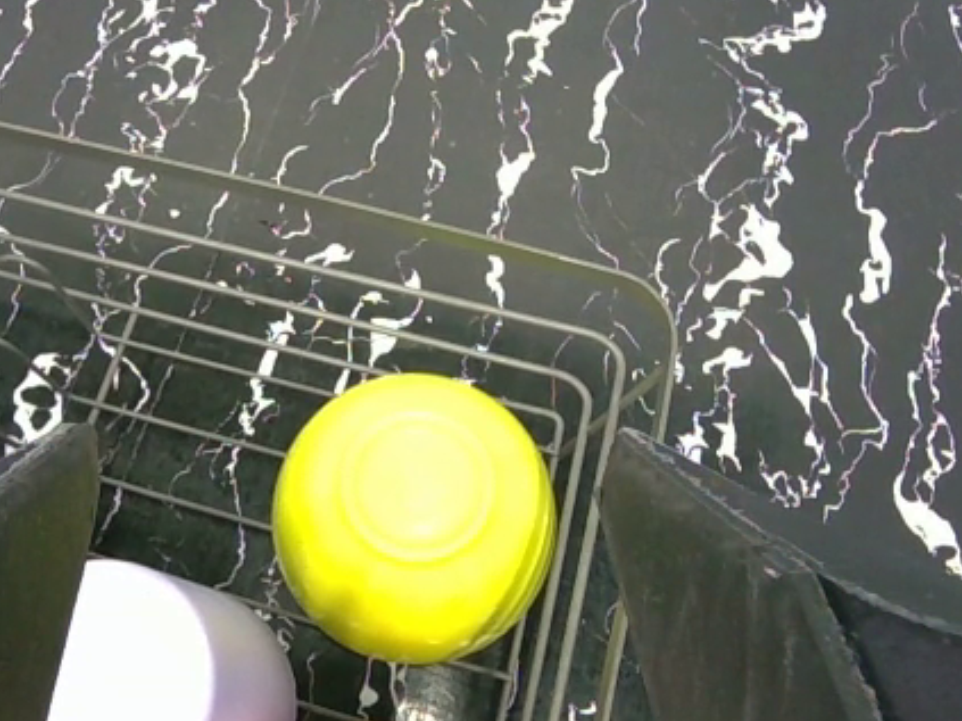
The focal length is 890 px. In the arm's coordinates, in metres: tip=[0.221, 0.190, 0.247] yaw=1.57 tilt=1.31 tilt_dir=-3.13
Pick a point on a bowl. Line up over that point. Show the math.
Bowl: pixel (415, 496)
Going straight down, the gripper lands at: (373, 604)
Gap right in the picture ~ 0.015 m
Gap up in the picture ~ 0.033 m
Picture right, in the arm's axes = (cos(yaw), sin(yaw)) = (cos(1.57), sin(1.57)) = (0.001, 1.000)
Picture up, in the arm's axes = (-sin(yaw), cos(yaw)) = (-1.000, 0.001)
Move = gap right * picture right + gap up * picture up = 0.015 * (0.001, 1.000) + 0.033 * (-1.000, 0.001) = (-0.033, 0.015) m
Goal = tip + move = (0.221, 0.190) + (-0.033, 0.015) = (0.188, 0.205) m
Distance to move = sqrt((-0.033)**2 + 0.015**2) = 0.036 m
Lined up before moving (within 0.02 m)? 0.036 >= 0.02, so no
